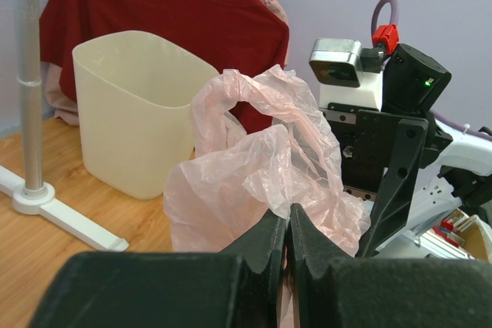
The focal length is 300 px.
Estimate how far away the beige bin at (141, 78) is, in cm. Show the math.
True size: about 31.4 cm
Edge pixels: (105, 182), (154, 35)
Size in the image = sqrt((154 - 105)^2 + (182 - 35)^2) = 155 px
Distance = focal length * true size / size in the image = 300 * 31.4 / 155 = 60.8 cm
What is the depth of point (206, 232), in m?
0.162
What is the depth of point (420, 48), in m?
0.686
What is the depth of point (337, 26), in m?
0.712
